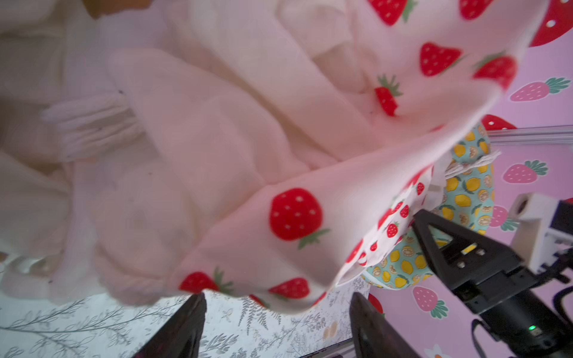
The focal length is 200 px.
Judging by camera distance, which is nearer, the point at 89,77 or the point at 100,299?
the point at 89,77

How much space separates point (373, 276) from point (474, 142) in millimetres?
288

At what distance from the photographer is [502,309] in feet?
0.584

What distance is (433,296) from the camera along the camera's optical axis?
62.4cm

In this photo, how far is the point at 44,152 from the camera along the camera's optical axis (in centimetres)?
10.5

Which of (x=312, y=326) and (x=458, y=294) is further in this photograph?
(x=312, y=326)

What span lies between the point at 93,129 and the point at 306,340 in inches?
18.23

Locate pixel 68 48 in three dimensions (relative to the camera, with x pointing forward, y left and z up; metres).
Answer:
(0.097, 0.103, 0.063)

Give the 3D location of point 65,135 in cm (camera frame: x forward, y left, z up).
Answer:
(9.7, 10.4, 2.3)

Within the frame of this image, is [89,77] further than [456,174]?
No

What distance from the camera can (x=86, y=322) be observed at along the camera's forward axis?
0.158 m

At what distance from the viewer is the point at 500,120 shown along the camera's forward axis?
62.1 centimetres

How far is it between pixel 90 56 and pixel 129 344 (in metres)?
0.215

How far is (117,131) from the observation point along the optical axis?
10.6cm

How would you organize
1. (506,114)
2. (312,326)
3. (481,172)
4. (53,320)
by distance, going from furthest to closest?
1. (506,114)
2. (312,326)
3. (481,172)
4. (53,320)

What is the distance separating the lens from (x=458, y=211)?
34.4 cm

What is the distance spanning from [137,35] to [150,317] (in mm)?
216

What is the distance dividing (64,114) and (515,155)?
0.996m

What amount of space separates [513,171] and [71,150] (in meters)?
0.972

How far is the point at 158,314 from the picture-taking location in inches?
7.69

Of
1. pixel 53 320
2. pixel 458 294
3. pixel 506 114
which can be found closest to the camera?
pixel 53 320

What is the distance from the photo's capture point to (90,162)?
0.350ft

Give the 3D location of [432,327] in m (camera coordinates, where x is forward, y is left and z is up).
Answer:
(0.600, -0.460, -0.398)
